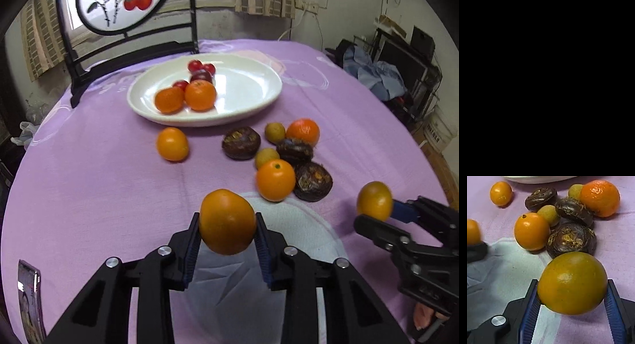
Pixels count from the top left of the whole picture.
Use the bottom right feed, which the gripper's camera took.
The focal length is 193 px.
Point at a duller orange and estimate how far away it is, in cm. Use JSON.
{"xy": [572, 283], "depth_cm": 9.8}
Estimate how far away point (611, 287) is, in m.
0.108
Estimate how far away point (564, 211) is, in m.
0.186
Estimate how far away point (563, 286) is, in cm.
9.8
